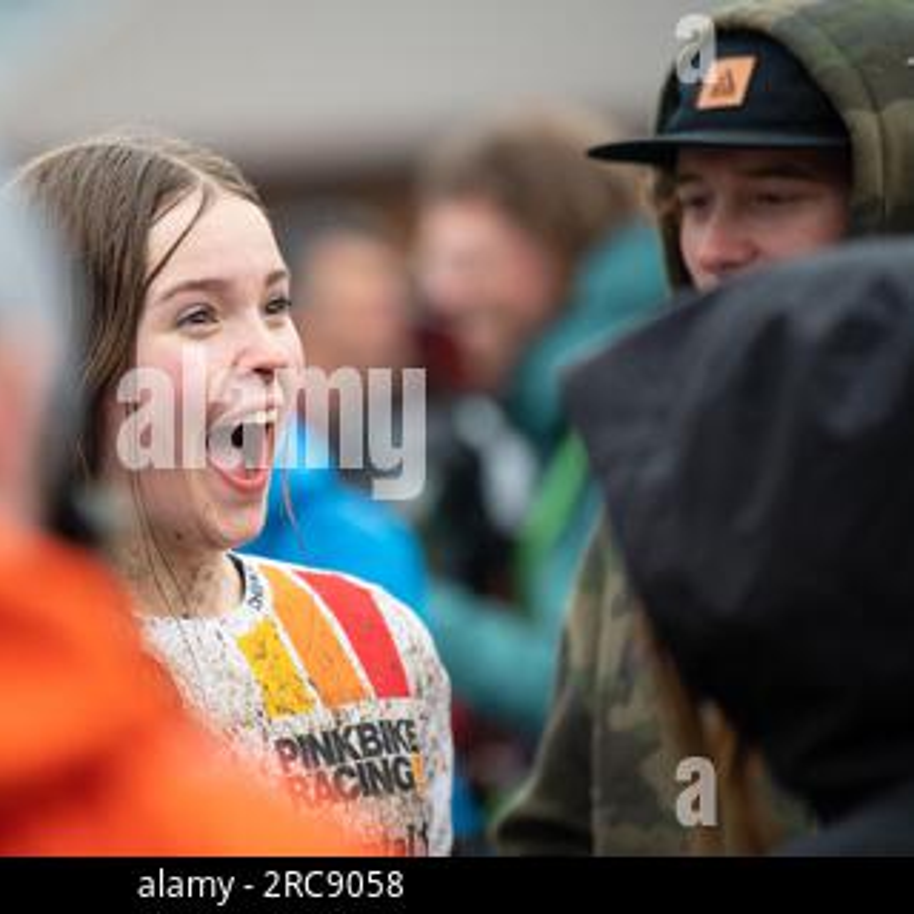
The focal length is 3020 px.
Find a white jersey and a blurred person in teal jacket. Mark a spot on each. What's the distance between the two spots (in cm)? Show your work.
White jersey: at (327, 698), depth ~ 166.7 cm
Blurred person in teal jacket: at (515, 341), depth ~ 277.7 cm
Offset across the image ~ 30.8 cm
Depth offset = 277.7 - 166.7 = 111.0 cm
Straight-line distance = sqrt(offset across the image**2 + depth offset**2) = sqrt(30.8**2 + 111.0**2) = 115.2 cm
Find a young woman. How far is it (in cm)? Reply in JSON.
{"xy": [212, 486], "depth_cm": 164.0}
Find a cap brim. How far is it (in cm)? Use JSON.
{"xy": [706, 141], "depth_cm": 188.9}
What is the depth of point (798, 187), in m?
1.893
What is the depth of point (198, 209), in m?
1.660
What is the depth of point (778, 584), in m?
1.422
